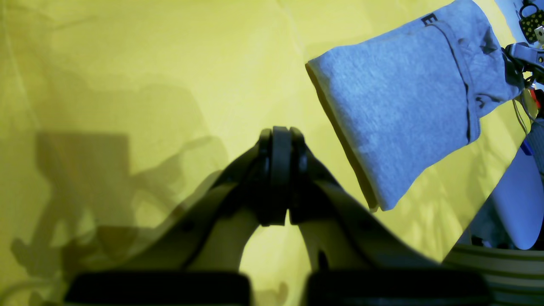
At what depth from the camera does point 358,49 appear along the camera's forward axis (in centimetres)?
24.8

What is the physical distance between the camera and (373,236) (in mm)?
63

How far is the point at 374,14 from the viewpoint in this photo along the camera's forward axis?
288 millimetres

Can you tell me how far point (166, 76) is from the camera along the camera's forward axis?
0.569ft

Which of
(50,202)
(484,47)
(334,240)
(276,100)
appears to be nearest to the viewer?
(334,240)

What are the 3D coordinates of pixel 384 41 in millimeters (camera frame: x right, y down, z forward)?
(129, -136, 273)

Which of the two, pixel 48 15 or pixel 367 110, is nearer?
pixel 48 15

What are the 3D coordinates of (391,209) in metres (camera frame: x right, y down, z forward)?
(0.121, 0.057, 0.243)

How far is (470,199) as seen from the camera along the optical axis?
32.5 centimetres

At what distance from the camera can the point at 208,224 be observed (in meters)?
0.066

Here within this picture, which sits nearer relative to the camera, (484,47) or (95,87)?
(95,87)

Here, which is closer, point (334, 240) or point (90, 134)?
point (334, 240)

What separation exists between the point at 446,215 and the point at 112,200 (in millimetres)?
364

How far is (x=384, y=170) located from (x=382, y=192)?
0.075 ft

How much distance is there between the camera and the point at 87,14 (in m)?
0.159

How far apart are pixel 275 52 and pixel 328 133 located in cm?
9.4

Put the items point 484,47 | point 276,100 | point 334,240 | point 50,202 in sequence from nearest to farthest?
point 334,240 < point 50,202 < point 276,100 < point 484,47

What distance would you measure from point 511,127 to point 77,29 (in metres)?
0.617

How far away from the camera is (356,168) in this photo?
0.241 meters

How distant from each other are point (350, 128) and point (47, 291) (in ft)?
0.832

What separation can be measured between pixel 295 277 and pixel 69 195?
0.566 feet

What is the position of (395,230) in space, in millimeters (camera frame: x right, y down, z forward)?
(132, 83, 256)

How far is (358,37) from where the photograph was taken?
10.63 inches
